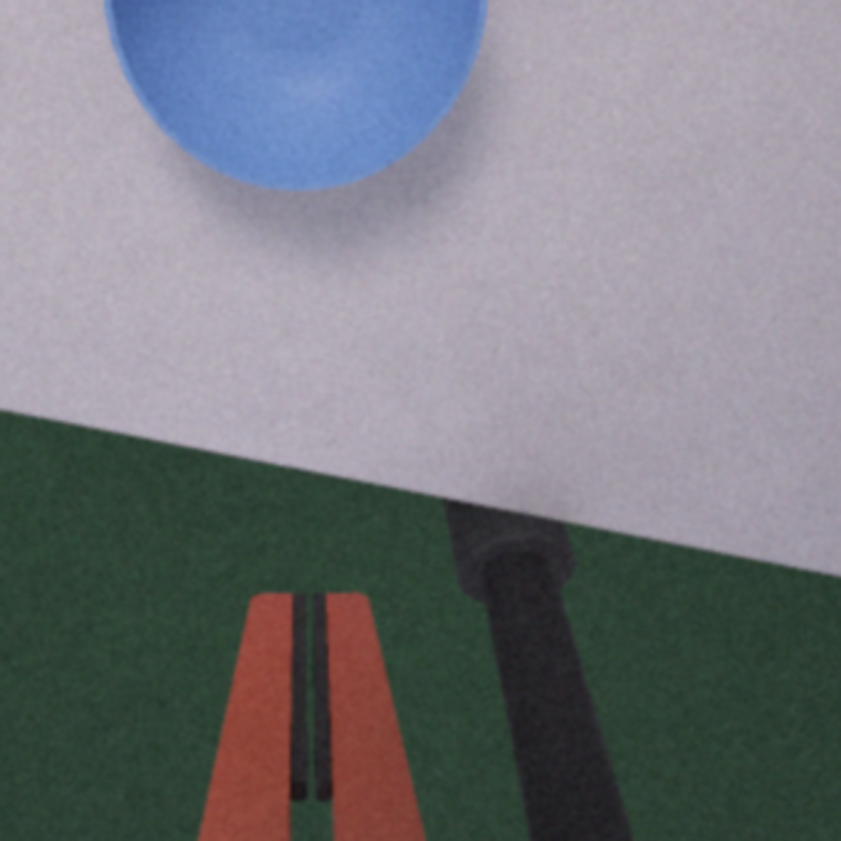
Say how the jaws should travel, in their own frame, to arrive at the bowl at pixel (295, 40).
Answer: Left 4 mm, up 55 mm, forward 298 mm.
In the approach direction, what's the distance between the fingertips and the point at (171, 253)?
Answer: 322 mm.
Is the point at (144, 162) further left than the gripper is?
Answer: Yes.
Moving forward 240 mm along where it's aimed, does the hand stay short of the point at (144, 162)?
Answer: Yes.
